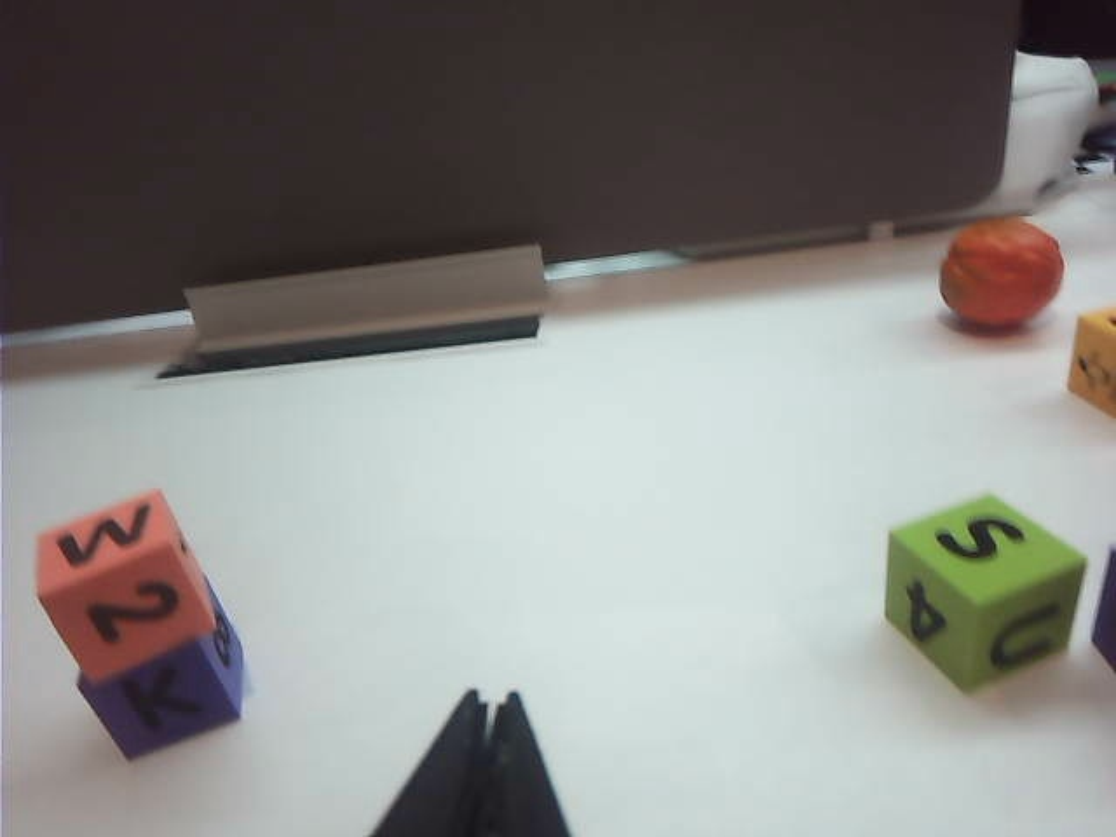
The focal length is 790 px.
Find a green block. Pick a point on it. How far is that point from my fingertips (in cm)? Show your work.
Where the fingertips would meet: pixel (493, 724), depth ≈ 9.6 cm
Green block: pixel (982, 583), depth ≈ 29.7 cm
Forward = object depth − fingertip depth = 29.7 − 9.6 = 20.1 cm
Right of the fingertips ≈ 16.3 cm
Down from the fingertips ≈ 2.5 cm
Straight-line distance = √(forward² + right² + down²) = √(20.1² + 16.3² + 2.5²) = 26.0 cm
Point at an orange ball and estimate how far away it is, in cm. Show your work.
Pixel: (1001, 269)
Edges: (1001, 218), (1001, 325)
Size in the image = 325 − 218 = 107 px
Actual size ≈ 7.2 cm
Depth = focal length × actual size / size in the image = 790 × 7.2 / 107 = 53.2 cm
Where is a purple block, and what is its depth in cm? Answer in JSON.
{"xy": [183, 693], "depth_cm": 34.8}
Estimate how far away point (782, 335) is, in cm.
61.3
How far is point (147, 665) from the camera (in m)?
0.335
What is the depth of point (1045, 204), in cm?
76.4
